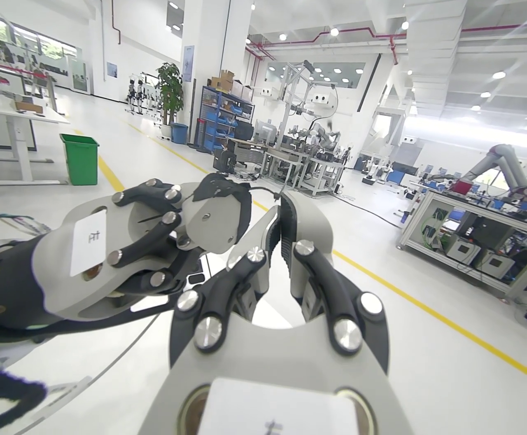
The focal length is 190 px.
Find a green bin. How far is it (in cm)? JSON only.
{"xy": [81, 148], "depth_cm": 178.2}
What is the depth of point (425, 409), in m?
0.954
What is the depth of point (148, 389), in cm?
28.3
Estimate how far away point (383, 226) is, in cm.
341.5
